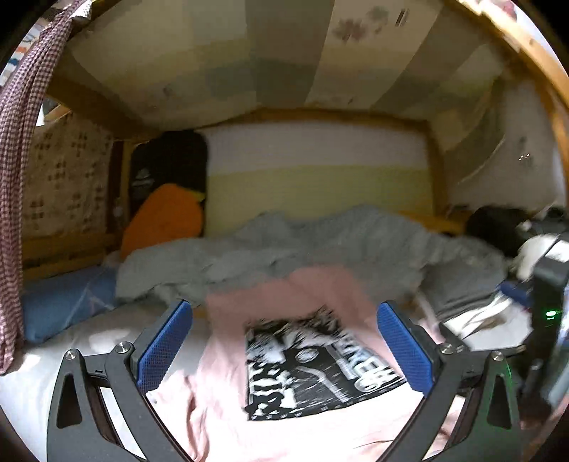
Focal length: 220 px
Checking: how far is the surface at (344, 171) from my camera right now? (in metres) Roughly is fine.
1.16 metres
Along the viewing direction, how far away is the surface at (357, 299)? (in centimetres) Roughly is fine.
54 centimetres
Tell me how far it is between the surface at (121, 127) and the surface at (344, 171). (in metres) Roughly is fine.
1.26 metres
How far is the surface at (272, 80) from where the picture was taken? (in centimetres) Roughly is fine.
70 centimetres
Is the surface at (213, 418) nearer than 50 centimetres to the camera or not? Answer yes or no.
Yes
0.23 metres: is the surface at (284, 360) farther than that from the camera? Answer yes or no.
Yes
